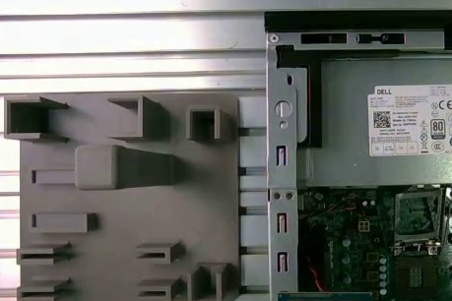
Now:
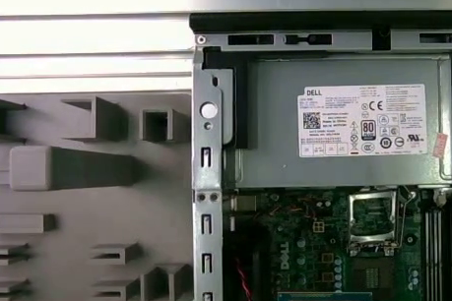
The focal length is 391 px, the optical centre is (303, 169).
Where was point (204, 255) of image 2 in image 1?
[279, 254]
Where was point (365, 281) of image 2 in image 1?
[409, 280]
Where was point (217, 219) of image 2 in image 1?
[292, 218]
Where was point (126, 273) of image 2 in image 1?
[169, 273]
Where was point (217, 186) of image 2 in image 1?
[292, 185]
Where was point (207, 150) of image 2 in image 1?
[282, 148]
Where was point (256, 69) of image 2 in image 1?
[327, 68]
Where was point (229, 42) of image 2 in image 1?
[302, 41]
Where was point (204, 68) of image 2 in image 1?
[278, 67]
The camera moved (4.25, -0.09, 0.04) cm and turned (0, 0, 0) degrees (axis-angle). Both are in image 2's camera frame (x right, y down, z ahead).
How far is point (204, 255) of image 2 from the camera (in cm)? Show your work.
Same point in image 1: (279, 254)
Lens distortion: small
Without the rotation = (279, 254) rotated by (0, 0, 0) degrees = (279, 254)
Disparity in x = 279 - 204 = 75 px
Pixels from centre = 279 - 303 = -24 px
Depth = (focal length × move right - pixels from centre × move ahead) / disparity = (391 × 4.25 - (-24) × 0.04) / 75 = (1661.75 - (-0.96)) / 75 = 1662.71 / 75 = 22.2 cm
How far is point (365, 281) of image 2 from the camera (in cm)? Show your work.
Same point in image 1: (409, 280)
Lens distortion: small
Without the rotation = (409, 280) rotated by (0, 0, 0) degrees = (409, 280)
Disparity in x = 409 - 365 = 44 px
Pixels from centre = 409 - 303 = 106 px
Depth = (focal length × move right - pixels from centre × move ahead) / disparity = (391 × 4.25 - 106 × 0.04) / 44 = (1661.75 - 4.24) / 44 = 1657.51 / 44 = 37.7 cm
